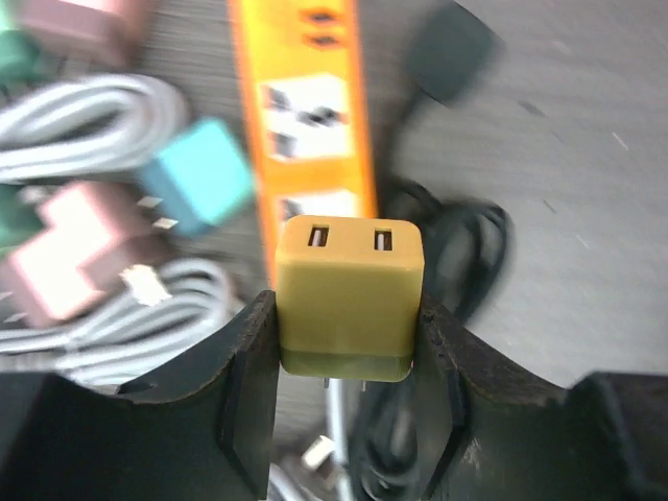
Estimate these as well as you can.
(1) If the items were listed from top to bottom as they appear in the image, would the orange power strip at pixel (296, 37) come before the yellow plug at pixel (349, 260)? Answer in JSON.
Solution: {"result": "yes"}
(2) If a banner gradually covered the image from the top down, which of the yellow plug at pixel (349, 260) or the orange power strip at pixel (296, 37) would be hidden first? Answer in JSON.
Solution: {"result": "the orange power strip"}
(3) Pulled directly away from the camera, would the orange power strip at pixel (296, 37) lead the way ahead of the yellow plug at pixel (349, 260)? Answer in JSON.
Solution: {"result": "yes"}
